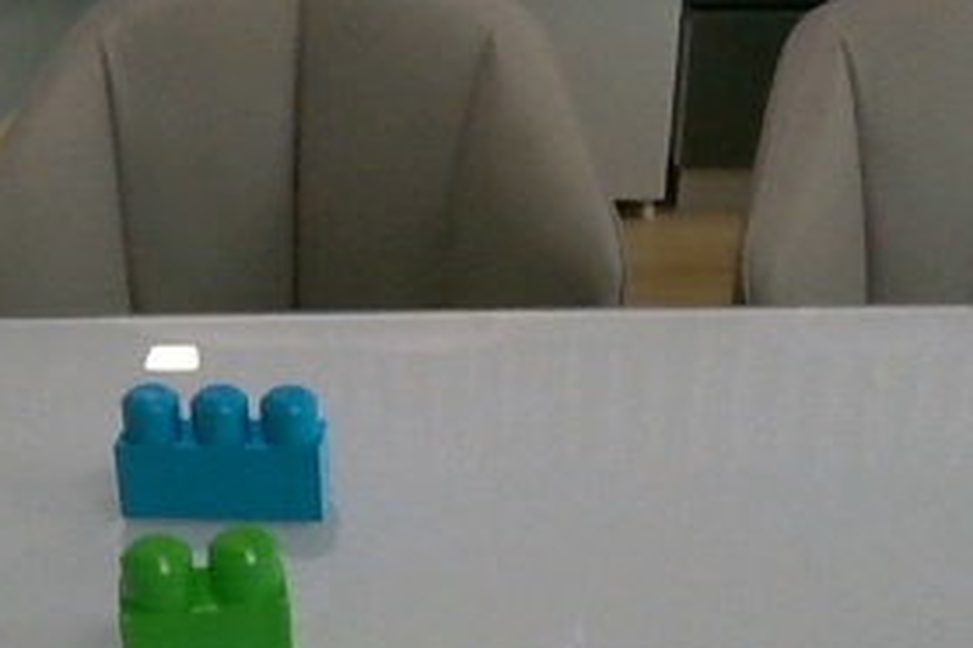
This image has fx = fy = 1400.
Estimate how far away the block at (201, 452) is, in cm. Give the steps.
Actual span ~ 9.5 cm
Endpoints: (117, 450), (327, 455)
Apparent span = sqrt((327 - 117)**2 + (455 - 450)**2) = 210 px
Distance from the camera = focal length * actual span / apparent span = 1400 * 9.5 / 210 = 63.3 cm
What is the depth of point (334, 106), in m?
1.036
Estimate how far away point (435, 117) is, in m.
1.015
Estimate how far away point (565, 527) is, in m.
0.650
